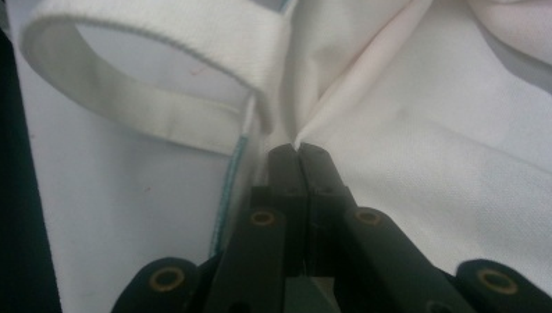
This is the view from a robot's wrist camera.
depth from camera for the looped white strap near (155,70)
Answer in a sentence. Seen from the camera, the looped white strap near (155,70) lies at a depth of 16.5 centimetres.
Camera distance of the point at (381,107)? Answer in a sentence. Looking through the camera, the point at (381,107) is about 13.7 centimetres away.
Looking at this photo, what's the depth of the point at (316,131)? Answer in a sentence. From where the picture was taken, the point at (316,131) is about 12.6 centimetres away.
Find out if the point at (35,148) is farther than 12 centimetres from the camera Yep.
